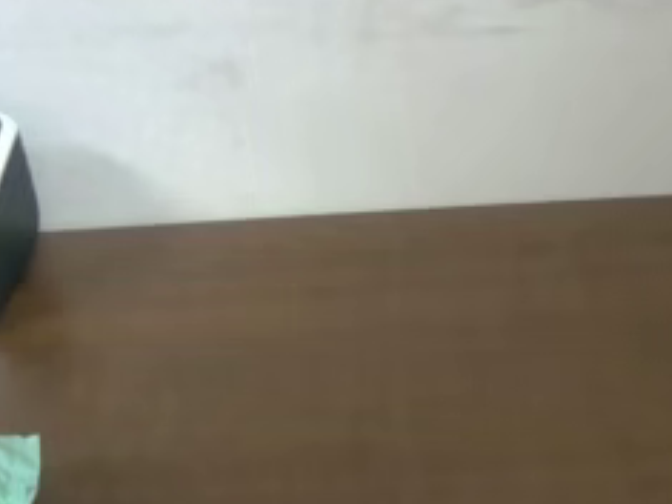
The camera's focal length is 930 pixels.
What's the depth to point 433,84? -> 60 cm
Calculate the distance from point 470,107 to point 387,64. -> 6 cm
For the log: distance between point 298,388 and point 530,259? -> 18 cm
